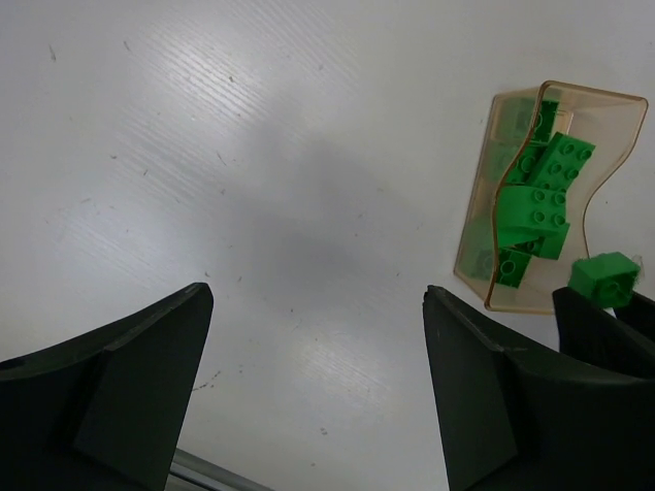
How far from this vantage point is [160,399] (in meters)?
0.108

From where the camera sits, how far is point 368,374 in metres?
0.372

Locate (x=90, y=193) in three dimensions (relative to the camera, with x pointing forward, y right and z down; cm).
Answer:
(29.4, -17.4, -3.8)

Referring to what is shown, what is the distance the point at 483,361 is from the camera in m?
0.084

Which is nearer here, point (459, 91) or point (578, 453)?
point (578, 453)

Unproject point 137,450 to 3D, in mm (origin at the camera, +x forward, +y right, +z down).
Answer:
(96, -46, 49)

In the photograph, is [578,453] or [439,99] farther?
[439,99]

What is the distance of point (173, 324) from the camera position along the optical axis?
116mm

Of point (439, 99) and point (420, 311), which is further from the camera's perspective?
point (420, 311)

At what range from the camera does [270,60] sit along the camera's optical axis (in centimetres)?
28.6

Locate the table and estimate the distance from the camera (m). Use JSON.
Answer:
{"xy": [254, 153], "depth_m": 0.303}

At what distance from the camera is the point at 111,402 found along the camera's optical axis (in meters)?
0.085

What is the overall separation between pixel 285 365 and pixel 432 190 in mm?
197

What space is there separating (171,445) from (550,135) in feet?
1.038

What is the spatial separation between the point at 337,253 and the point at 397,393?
15.4cm

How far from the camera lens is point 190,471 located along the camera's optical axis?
0.376 metres

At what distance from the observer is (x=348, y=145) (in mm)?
311

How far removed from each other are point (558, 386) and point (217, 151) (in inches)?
11.13
